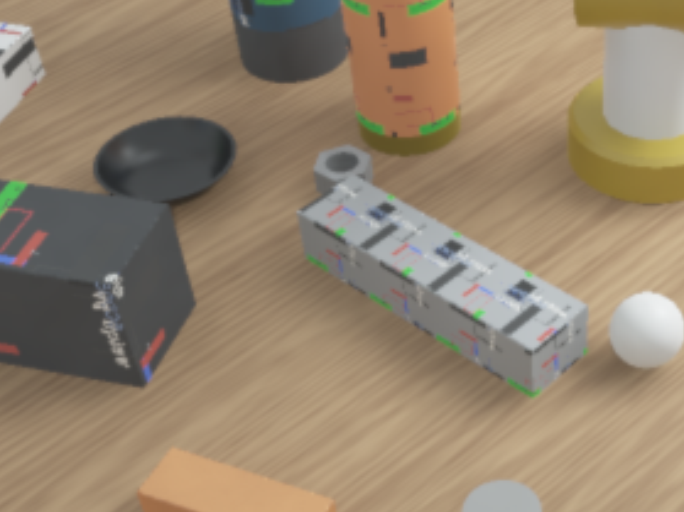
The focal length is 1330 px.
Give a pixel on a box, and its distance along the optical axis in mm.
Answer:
[447,285], 708 mm

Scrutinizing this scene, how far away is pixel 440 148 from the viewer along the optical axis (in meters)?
0.863

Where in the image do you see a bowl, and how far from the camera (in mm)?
(165,160), 879 mm

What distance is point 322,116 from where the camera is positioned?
2.969ft

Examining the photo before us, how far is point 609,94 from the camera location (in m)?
0.792

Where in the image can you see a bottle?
(398, 3)

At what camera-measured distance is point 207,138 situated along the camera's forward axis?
877 mm
